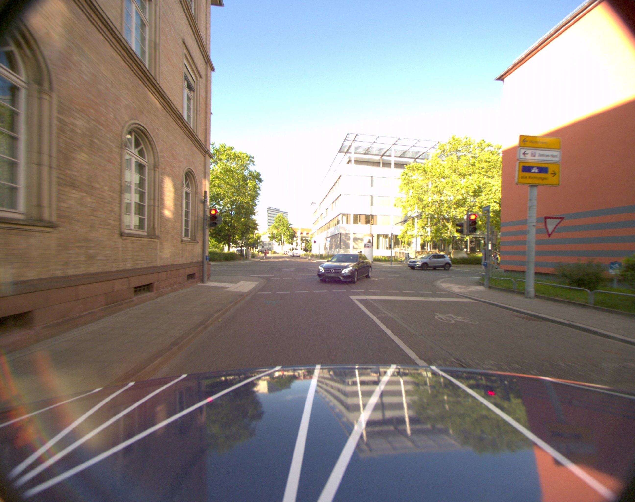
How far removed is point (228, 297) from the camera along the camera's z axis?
758 cm

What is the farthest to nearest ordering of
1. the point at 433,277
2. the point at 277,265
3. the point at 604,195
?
the point at 277,265 > the point at 433,277 > the point at 604,195

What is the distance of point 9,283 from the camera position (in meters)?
3.05

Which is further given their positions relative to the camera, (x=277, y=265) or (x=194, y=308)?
(x=277, y=265)

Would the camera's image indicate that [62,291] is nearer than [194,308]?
Yes

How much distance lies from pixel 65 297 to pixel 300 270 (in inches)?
592

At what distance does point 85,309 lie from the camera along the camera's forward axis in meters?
4.11

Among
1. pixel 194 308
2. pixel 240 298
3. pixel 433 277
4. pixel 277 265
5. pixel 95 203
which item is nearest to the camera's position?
pixel 95 203

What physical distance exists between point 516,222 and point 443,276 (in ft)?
17.4

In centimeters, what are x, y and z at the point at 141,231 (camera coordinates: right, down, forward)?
(-493, -61, 620)

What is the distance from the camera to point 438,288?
10784 mm

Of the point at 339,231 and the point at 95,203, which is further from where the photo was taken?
the point at 339,231

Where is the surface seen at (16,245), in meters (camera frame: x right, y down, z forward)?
(-4.23, -0.11, 3.12)

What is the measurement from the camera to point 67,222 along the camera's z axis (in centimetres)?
384

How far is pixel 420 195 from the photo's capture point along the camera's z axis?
28021 mm

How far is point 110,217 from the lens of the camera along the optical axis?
479cm

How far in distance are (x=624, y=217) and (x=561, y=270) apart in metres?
3.49

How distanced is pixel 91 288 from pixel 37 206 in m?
1.63

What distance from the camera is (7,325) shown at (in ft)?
9.72

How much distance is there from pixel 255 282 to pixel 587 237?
15.2 meters

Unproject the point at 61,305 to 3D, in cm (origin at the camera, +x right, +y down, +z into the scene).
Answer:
(-425, 85, 369)

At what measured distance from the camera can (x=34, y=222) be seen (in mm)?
3356

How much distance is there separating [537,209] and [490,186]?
16.9m
